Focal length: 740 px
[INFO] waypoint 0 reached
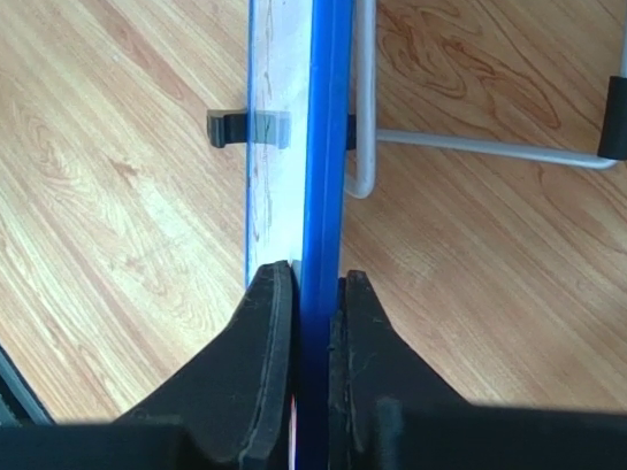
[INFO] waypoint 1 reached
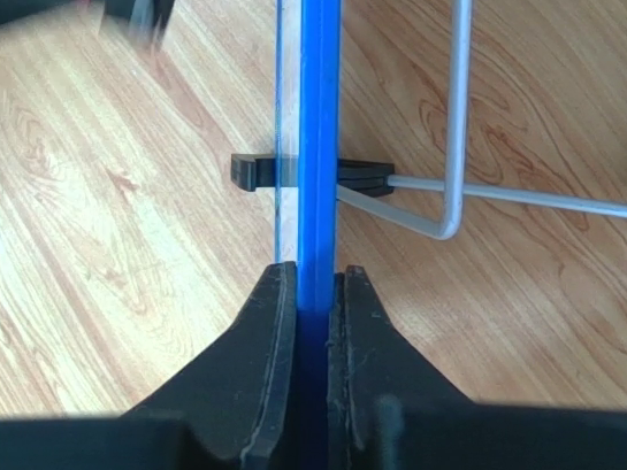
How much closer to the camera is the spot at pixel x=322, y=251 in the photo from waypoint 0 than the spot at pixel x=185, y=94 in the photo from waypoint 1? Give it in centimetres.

25.5

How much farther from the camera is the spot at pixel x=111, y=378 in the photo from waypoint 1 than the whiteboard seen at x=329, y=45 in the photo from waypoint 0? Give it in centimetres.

32.1

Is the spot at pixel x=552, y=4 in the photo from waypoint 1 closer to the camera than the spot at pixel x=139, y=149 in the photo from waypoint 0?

yes

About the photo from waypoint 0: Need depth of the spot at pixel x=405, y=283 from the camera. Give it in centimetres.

31.5

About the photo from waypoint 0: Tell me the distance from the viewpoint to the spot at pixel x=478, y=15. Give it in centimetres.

26.8

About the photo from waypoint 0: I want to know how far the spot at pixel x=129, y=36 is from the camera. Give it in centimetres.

37.9

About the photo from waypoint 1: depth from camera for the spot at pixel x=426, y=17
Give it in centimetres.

30.2

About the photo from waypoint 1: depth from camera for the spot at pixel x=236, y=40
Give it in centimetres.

35.0

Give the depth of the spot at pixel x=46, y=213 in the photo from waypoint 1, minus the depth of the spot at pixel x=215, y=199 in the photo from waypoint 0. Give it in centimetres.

6.4

